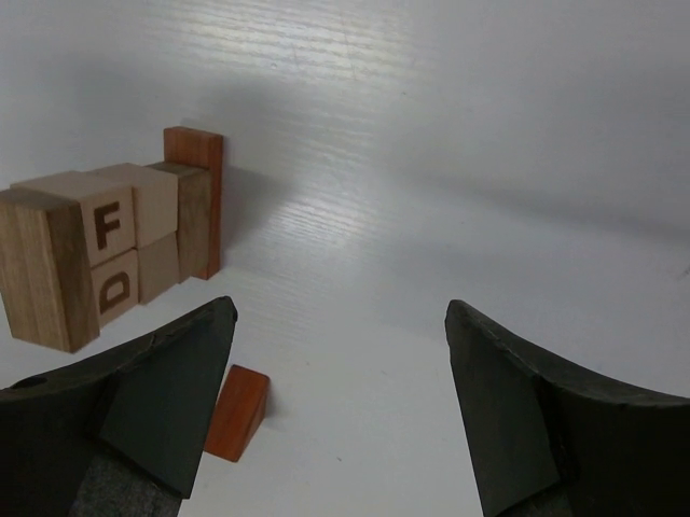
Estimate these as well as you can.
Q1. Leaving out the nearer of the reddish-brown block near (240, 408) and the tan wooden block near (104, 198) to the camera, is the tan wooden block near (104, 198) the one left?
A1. no

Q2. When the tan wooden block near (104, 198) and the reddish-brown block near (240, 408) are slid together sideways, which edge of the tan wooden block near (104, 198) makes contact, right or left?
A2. right

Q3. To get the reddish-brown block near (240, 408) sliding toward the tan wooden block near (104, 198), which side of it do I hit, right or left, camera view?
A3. right

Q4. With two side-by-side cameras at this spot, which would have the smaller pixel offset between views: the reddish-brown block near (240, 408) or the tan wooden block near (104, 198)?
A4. the reddish-brown block

